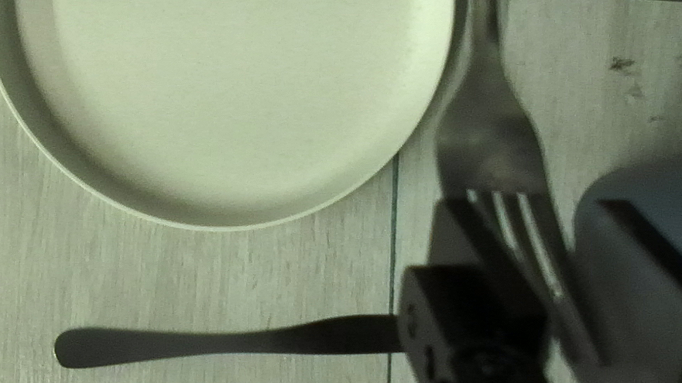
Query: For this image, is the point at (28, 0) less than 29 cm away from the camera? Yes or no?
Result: No.
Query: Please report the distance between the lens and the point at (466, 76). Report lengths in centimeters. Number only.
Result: 49.9
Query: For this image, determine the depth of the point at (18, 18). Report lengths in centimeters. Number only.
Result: 43.2
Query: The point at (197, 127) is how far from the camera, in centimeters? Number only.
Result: 45.5
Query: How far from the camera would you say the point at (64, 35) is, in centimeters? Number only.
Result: 43.9
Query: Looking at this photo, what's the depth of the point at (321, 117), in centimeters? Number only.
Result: 47.3
